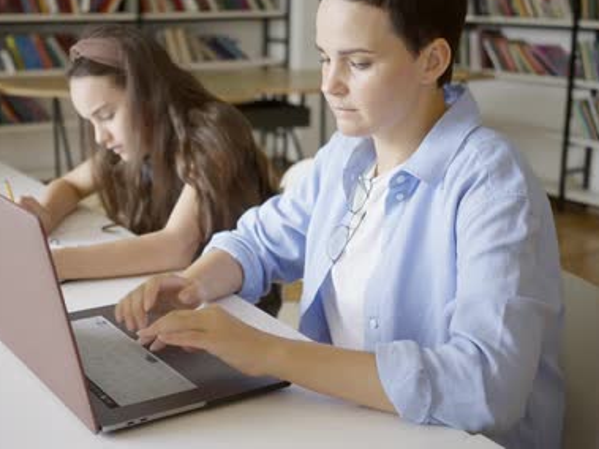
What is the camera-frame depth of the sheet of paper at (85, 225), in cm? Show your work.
Edges: (49, 245), (131, 233)
True span parallel to the image plane ≈ 16.1 cm
Span in the image = sqrt((131 - 49)^2 + (245 - 233)^2) = 83 px
Focal length ≈ 890 px
Distance from the camera = focal length * true span / span in the image = 890 * 16.1 / 83 = 172.6 cm
